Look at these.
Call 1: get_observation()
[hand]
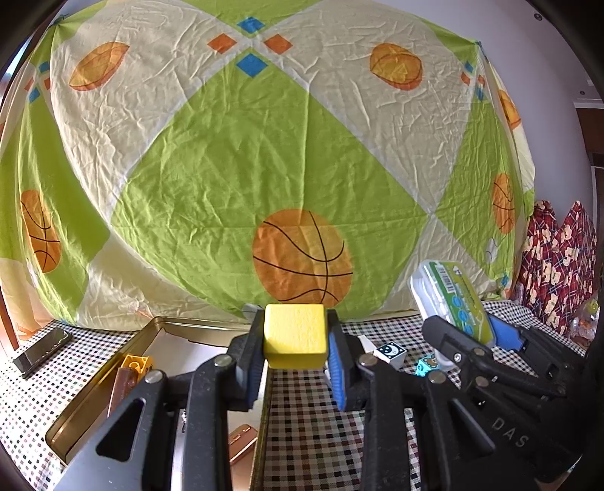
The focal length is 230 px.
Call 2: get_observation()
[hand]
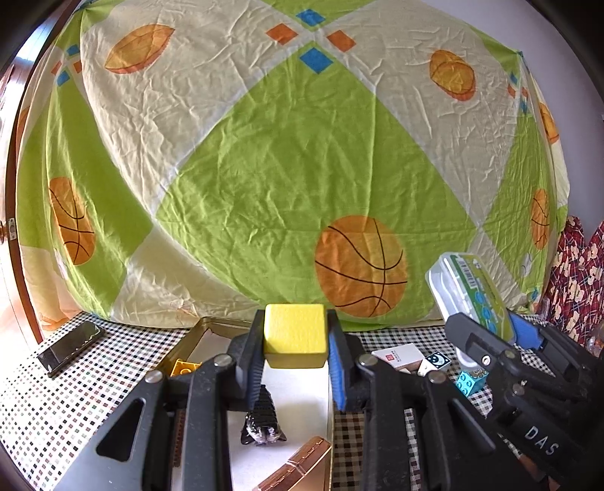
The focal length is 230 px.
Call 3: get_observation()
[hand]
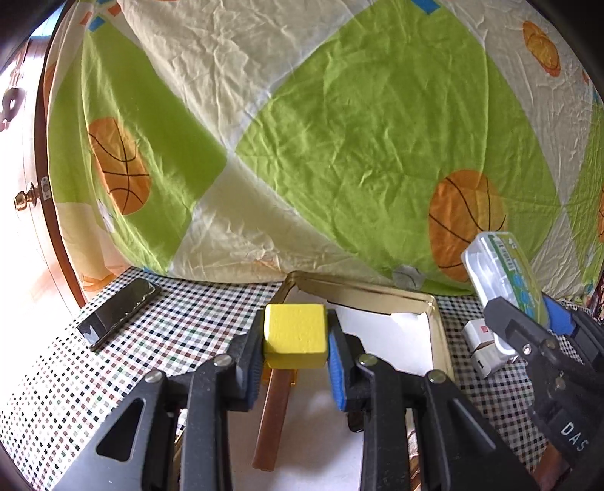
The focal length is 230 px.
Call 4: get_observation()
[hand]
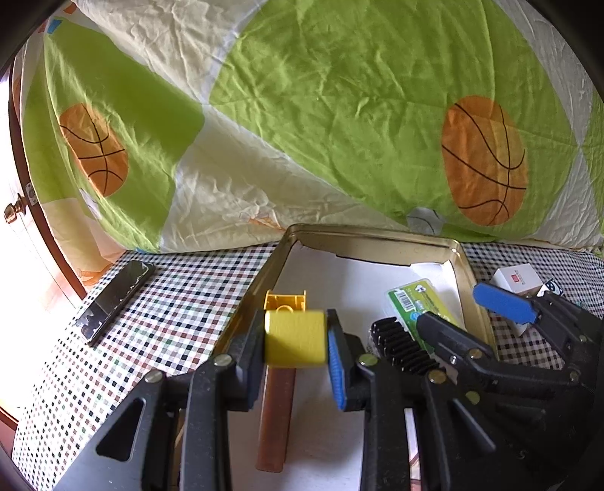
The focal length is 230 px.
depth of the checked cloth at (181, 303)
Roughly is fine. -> Approximately 10 inches
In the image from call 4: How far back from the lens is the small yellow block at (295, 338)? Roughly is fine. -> Approximately 4 inches
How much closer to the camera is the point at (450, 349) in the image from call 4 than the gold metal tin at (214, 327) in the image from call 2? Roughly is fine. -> 9 inches
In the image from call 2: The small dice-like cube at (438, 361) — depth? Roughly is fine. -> Approximately 10 inches
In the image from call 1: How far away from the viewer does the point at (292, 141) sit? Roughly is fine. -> Approximately 11 inches
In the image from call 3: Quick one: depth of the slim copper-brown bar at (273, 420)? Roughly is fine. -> Approximately 5 inches
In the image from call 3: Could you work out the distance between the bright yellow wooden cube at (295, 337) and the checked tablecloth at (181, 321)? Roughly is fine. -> Approximately 9 inches
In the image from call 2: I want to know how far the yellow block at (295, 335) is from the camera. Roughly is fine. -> Approximately 4 inches
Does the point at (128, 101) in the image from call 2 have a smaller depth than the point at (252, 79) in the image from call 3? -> Nope
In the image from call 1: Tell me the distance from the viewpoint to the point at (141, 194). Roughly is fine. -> Approximately 10 inches
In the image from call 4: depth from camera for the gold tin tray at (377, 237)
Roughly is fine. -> Approximately 10 inches
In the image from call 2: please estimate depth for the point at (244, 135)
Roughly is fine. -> Approximately 10 inches
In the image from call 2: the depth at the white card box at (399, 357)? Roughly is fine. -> Approximately 11 inches
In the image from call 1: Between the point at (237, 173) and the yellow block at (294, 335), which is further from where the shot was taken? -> The point at (237, 173)
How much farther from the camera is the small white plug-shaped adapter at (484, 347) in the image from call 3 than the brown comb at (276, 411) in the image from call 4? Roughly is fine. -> 3 inches
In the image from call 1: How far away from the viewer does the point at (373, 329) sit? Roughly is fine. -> Approximately 15 inches
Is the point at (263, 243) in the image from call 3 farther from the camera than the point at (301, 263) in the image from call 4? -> Yep
